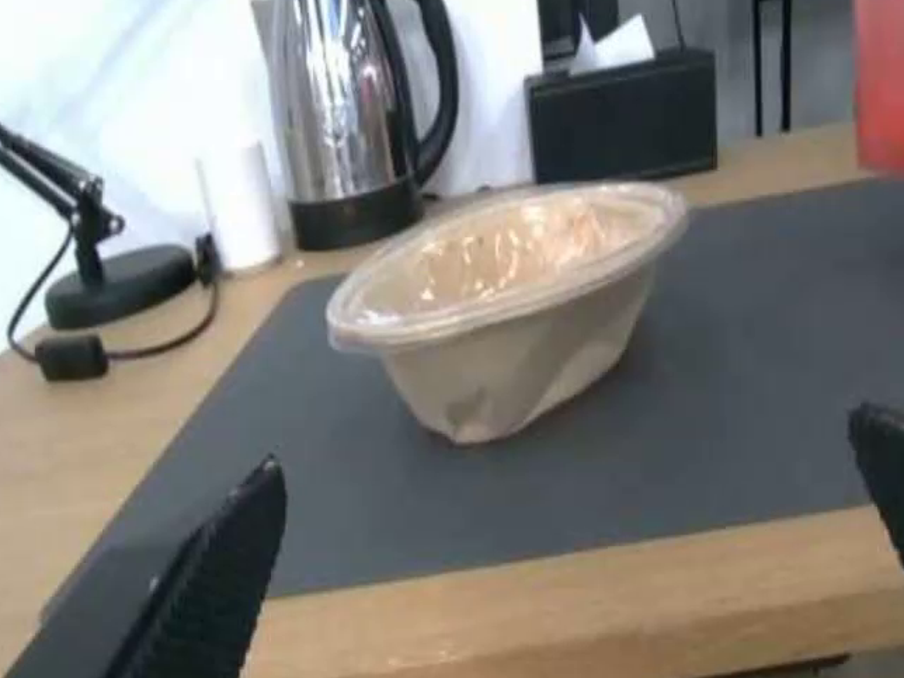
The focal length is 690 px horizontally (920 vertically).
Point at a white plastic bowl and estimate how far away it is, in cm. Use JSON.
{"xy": [500, 308], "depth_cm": 29.9}
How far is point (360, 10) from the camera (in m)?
0.71
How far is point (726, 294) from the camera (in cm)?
47.5
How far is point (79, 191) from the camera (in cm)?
68.8
